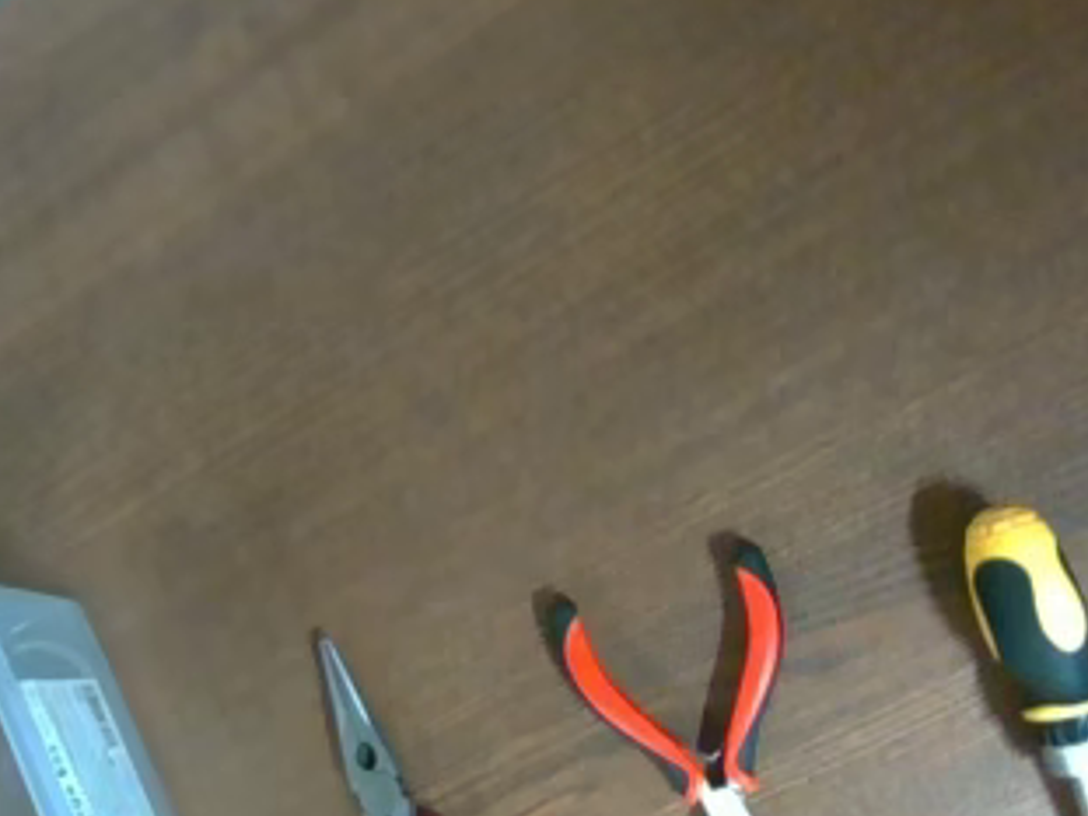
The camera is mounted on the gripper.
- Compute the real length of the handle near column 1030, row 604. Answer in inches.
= 2.6
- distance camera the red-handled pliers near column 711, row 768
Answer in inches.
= 15.2
